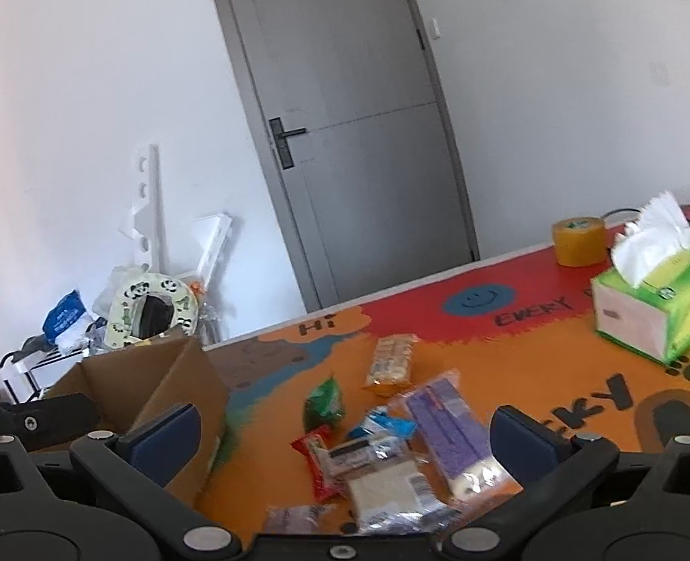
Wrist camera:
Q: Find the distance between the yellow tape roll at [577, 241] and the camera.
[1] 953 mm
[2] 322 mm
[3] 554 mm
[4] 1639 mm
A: 3
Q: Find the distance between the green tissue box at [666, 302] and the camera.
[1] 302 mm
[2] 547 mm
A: 1
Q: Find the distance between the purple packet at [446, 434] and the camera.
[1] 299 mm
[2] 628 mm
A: 1
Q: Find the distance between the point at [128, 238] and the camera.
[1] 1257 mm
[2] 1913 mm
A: 2
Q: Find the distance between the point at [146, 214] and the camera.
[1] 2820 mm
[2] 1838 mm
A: 2
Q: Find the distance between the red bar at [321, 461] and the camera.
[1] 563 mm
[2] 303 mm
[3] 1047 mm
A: 2
